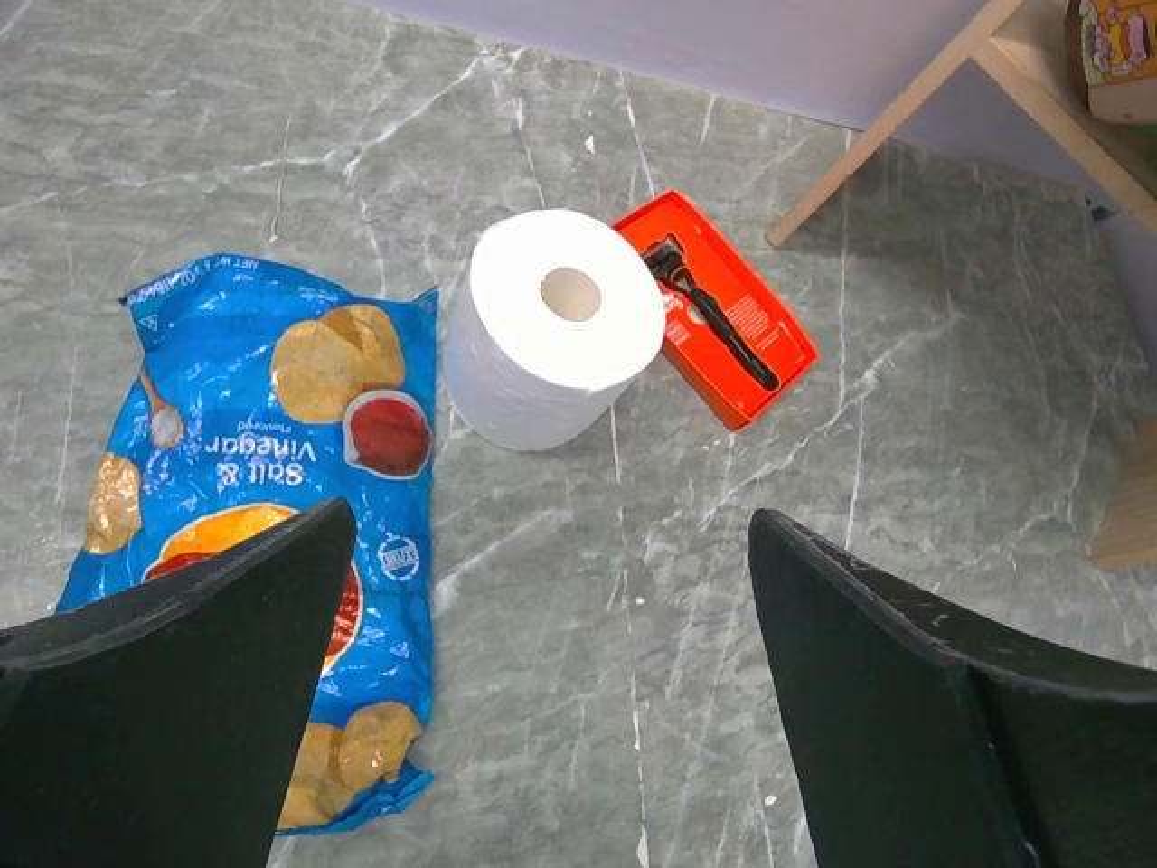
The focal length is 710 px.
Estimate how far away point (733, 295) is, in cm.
53.8
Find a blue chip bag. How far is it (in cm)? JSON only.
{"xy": [279, 398], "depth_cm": 37.2}
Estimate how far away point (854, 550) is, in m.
0.510
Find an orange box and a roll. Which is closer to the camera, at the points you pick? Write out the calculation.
Orange box: at (761, 317), depth ~ 54.0 cm
Roll: at (555, 317), depth ~ 37.2 cm
Compare the depths: 37.2 < 54.0
Closer: roll
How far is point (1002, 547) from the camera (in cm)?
55.9
